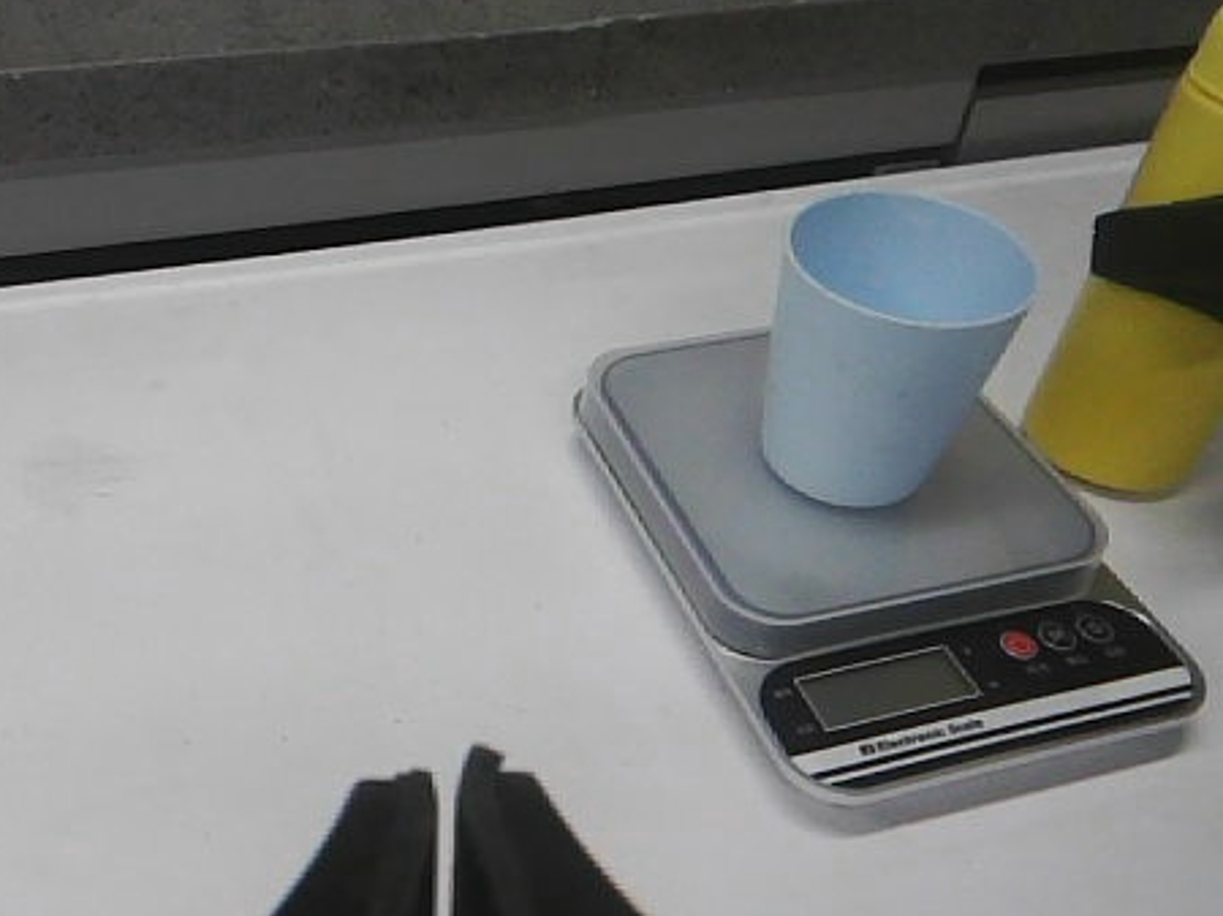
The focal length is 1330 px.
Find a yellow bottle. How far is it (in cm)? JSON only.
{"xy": [1142, 390], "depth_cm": 48.0}
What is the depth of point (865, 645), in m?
0.425
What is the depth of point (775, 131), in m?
0.662
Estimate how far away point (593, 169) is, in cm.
64.4
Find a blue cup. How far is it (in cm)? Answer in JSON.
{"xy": [887, 349], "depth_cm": 38.9}
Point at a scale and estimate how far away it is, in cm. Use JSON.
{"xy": [898, 583], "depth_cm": 42.6}
